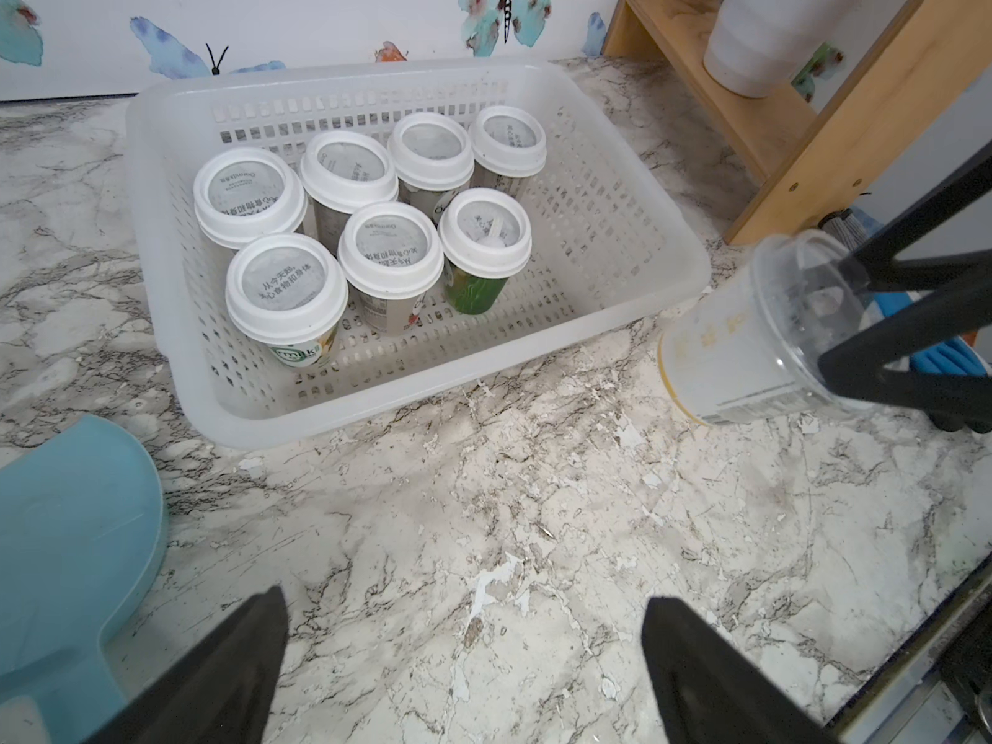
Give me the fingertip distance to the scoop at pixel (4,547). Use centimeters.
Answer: Around 30.6 centimeters
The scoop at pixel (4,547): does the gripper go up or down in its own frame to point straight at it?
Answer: Down
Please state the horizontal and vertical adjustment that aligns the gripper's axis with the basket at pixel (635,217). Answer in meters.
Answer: 0.134 meters to the right; 0.047 meters up
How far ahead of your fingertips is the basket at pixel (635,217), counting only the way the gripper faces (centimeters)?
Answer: Around 27.8 centimeters
